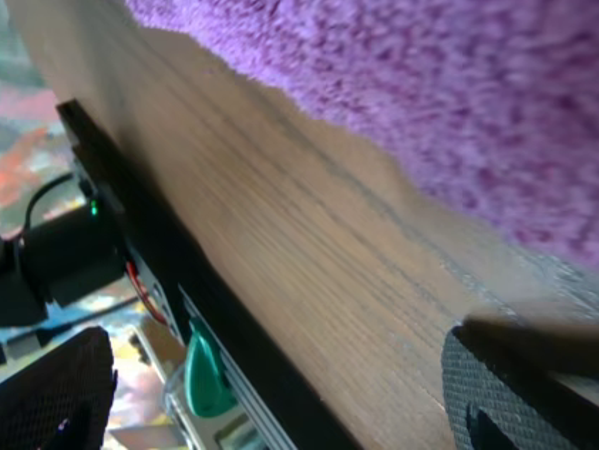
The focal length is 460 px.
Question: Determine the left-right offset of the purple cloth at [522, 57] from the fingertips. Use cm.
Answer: Roughly 2.9 cm right for the purple cloth at [522, 57].

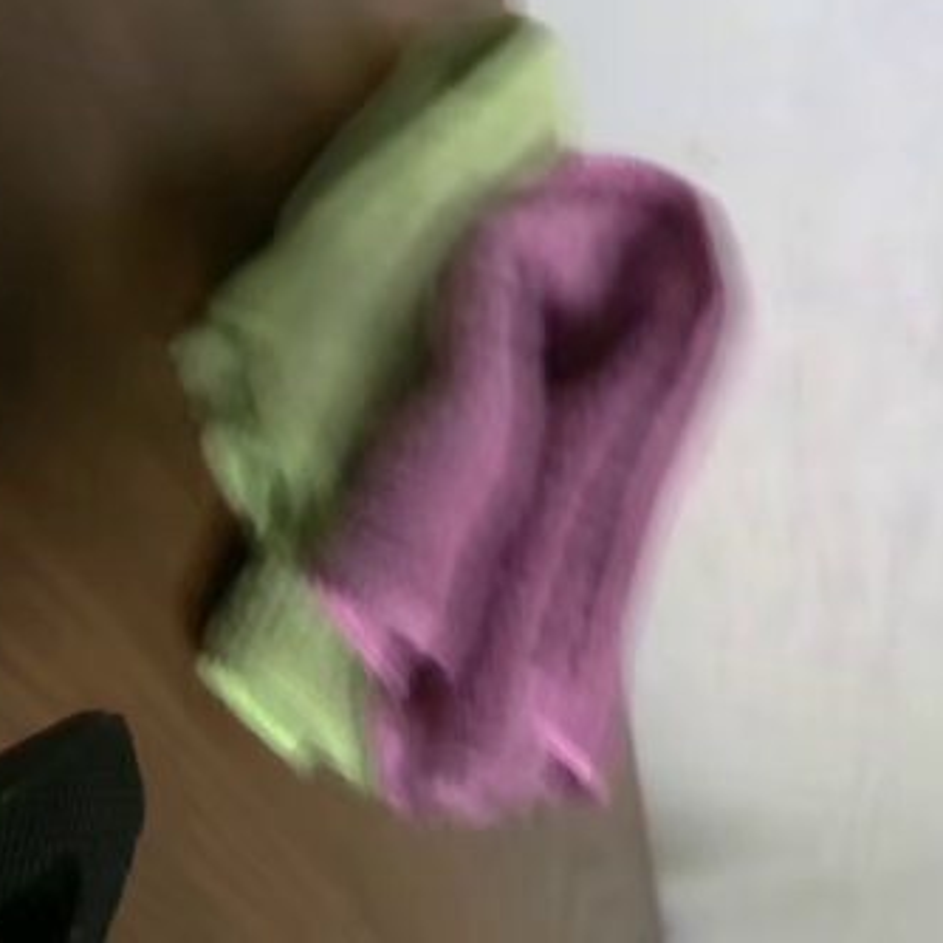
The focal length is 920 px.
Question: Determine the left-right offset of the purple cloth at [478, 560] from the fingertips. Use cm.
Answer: Roughly 1.4 cm left for the purple cloth at [478, 560].

